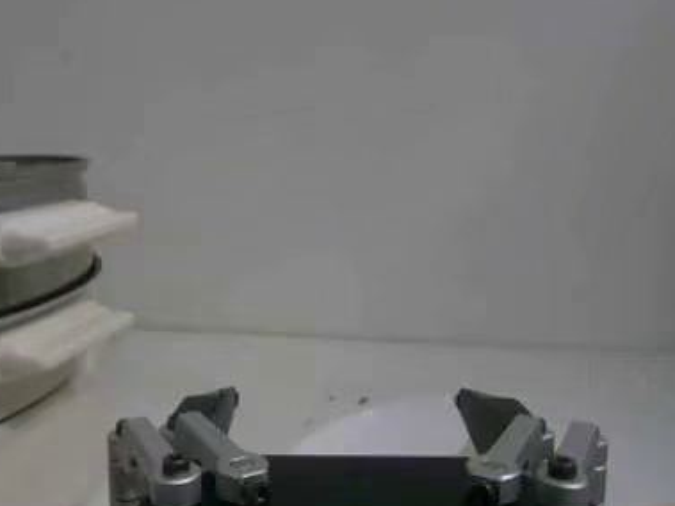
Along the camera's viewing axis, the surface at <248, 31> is 62 cm out.
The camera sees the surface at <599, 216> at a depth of 57 cm.
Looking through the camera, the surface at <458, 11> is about 56 cm away.
